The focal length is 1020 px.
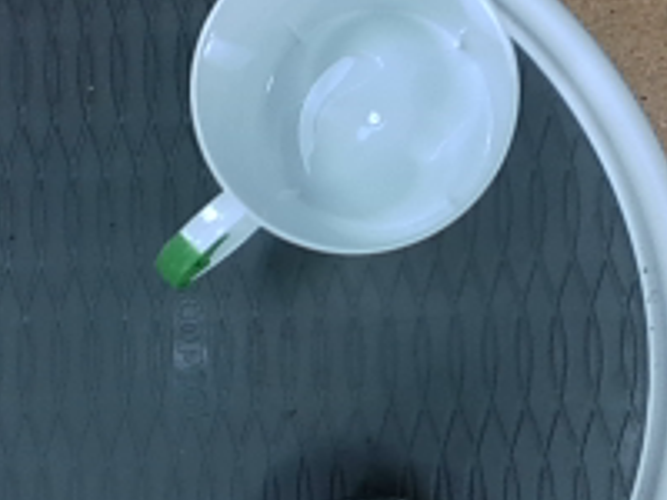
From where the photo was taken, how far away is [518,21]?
0.292 meters

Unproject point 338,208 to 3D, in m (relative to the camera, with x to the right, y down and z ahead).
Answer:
(0.001, -0.012, 0.282)

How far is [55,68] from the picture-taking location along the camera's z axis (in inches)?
12.27

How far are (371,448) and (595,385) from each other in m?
0.068

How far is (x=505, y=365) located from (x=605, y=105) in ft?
0.265

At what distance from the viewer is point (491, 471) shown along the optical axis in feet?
0.985

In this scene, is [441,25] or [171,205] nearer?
[441,25]

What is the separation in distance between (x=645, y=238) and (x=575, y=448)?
6.4 cm

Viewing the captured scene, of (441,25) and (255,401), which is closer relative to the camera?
(441,25)

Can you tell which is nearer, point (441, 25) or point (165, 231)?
point (441, 25)

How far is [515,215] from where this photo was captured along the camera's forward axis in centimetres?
29.9

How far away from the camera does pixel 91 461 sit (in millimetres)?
313

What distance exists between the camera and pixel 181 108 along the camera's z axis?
306 mm

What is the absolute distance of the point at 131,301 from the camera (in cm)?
31.2

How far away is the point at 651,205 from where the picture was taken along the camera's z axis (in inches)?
11.28

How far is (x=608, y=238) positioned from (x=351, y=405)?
9.0cm

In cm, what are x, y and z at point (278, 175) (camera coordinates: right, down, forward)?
(-1.5, -2.1, 28.1)

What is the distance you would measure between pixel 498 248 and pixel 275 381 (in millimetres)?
77

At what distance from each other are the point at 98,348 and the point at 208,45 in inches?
4.75

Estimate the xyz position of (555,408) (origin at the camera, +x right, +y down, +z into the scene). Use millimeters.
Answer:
(65, 46, 298)

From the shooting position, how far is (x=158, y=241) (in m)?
0.311
